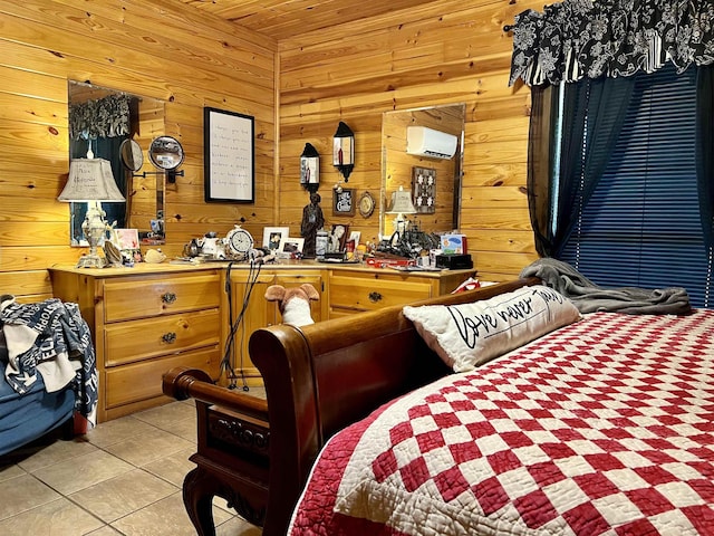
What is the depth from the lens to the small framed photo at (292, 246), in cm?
401.6
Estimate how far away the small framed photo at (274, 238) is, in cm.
411.3
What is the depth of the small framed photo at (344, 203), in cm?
404.3
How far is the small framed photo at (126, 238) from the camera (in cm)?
339.3
